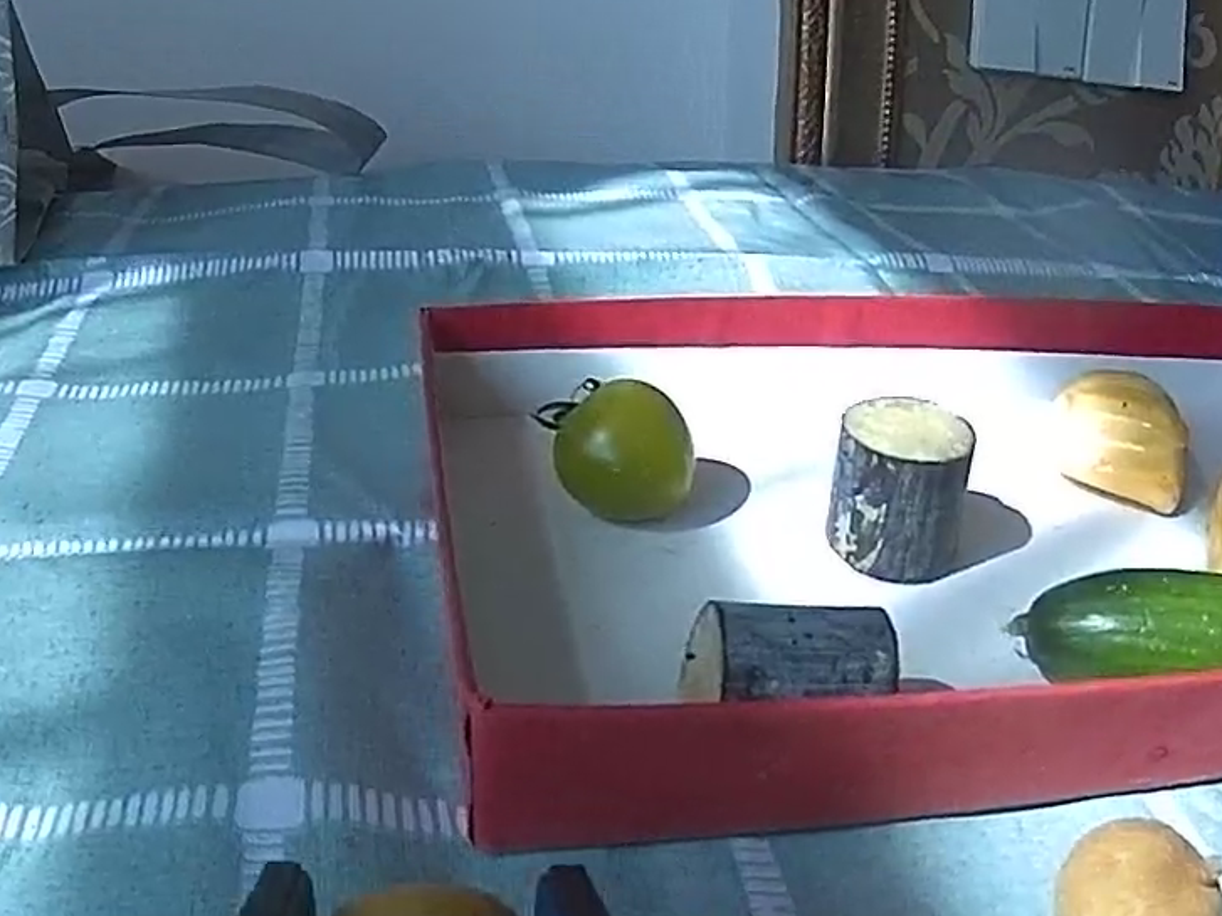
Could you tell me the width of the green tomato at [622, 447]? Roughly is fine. 3 cm
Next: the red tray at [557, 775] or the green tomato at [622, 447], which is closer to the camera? the red tray
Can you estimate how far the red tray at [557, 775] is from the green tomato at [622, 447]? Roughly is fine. 11 cm
